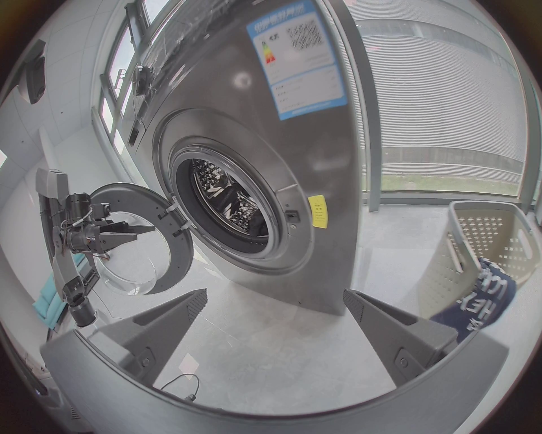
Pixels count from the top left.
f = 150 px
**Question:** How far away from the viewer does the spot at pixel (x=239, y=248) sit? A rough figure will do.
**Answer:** Approx. 45 centimeters.

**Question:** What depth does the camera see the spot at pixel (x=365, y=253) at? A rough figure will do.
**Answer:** Approx. 61 centimeters.

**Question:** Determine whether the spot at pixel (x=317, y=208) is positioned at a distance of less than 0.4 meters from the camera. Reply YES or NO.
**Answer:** YES.

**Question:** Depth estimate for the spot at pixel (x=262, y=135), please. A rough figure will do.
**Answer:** Approx. 15 centimeters.

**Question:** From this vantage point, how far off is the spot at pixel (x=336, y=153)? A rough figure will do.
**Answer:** Approx. 13 centimeters.

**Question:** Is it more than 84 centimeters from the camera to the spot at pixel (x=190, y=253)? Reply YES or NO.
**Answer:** NO.

